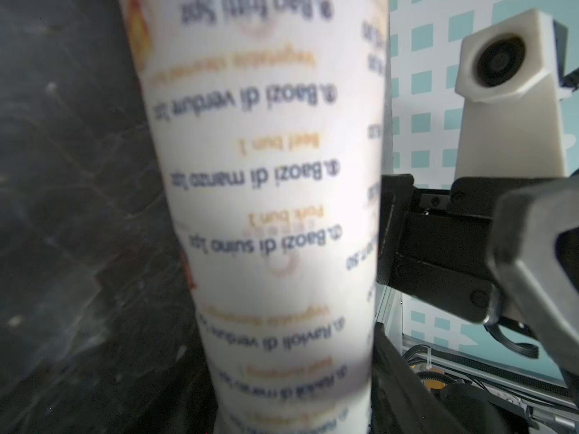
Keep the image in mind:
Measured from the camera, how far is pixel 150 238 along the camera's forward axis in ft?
0.249

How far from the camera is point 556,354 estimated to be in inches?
2.94

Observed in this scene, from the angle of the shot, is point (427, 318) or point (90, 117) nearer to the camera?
point (90, 117)

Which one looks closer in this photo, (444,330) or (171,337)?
(171,337)

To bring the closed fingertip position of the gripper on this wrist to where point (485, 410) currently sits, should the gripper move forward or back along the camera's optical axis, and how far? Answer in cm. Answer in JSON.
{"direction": "forward", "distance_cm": 14.6}

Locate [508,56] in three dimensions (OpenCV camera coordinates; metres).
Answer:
(0.112, -0.077, 0.121)

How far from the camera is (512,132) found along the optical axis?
132 mm

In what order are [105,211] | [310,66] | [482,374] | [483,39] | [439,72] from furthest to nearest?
[482,374] → [439,72] → [483,39] → [105,211] → [310,66]

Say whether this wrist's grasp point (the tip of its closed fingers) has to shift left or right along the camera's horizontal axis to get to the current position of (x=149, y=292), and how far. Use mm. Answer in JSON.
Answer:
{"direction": "left", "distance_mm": 45}

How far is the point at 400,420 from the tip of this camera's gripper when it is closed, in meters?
0.041

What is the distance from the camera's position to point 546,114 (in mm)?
120

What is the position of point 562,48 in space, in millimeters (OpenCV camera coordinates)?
(144, -83, 124)

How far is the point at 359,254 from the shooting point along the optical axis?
2.34 inches

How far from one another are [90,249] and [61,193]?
0.57 inches

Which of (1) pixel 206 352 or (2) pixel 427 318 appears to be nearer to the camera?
(1) pixel 206 352

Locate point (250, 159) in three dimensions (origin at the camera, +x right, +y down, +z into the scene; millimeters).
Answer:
(-7, -10, 47)

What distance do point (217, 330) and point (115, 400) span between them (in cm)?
4.0

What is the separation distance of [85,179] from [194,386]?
0.062 m

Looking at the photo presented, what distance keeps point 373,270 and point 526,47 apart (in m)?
0.136

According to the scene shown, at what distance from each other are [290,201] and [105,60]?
6.1 cm

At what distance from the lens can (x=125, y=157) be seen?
6.8 centimetres

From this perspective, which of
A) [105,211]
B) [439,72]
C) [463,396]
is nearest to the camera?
[105,211]

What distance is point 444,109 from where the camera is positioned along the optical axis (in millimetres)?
393

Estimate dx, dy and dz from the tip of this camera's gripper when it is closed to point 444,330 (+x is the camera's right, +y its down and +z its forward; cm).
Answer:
(35.2, 19.3, 45.7)

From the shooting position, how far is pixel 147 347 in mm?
77

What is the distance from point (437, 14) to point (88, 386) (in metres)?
0.512

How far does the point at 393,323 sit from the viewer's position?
487 mm
